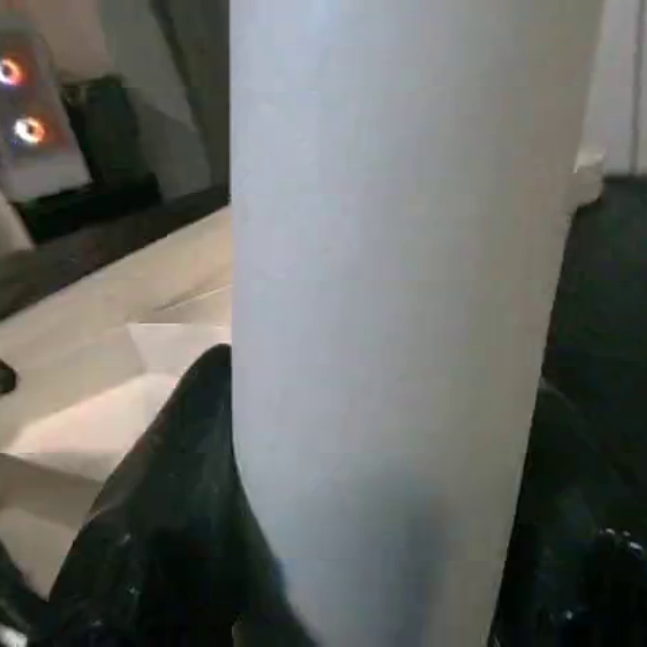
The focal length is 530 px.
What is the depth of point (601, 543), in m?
0.06
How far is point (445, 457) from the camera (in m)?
0.06
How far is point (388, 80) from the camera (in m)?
0.05
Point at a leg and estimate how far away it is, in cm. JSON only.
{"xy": [413, 310], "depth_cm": 5.4}
